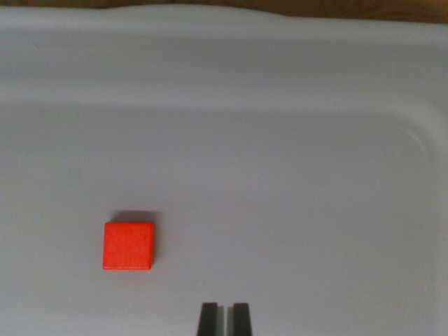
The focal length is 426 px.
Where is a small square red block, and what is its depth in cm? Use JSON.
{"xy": [128, 245], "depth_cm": 40.5}
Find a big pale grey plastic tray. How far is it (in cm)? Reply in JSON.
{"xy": [294, 176], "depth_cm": 43.6}
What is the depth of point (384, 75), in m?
0.424
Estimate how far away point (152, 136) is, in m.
0.431
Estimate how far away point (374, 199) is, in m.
0.438
